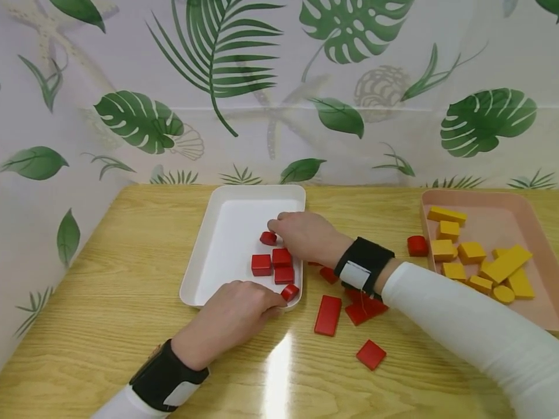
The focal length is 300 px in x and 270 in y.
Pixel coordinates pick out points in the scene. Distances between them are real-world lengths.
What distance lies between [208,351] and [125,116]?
459 mm

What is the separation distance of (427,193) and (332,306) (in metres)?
0.294

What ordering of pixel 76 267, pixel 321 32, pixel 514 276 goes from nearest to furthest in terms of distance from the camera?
pixel 321 32 → pixel 514 276 → pixel 76 267

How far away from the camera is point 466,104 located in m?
0.454

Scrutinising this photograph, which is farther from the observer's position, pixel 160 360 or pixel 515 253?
pixel 515 253

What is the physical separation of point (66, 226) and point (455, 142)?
2.300 ft

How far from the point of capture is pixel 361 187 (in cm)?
63.3

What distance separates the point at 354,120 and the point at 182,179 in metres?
0.402

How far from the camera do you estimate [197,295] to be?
0.503 m

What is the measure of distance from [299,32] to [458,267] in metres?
0.444

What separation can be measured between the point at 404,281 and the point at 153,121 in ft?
1.663

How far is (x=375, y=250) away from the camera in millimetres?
370

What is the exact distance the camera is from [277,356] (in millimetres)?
428

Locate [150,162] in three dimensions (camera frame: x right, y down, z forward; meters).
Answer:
(-0.269, -0.109, 0.650)

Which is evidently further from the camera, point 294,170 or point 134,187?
point 134,187

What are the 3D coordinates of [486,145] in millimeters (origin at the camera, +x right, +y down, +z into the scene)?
(367, -125, 511)

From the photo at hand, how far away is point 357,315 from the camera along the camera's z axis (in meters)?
0.448

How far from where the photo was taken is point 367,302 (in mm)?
458

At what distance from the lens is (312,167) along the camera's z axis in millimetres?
603

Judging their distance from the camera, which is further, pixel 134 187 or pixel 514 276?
pixel 134 187

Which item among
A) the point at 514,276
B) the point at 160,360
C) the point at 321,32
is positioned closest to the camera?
the point at 160,360

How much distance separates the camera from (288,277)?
0.497m

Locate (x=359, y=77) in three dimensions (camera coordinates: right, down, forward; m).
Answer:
(0.119, -0.217, 0.439)
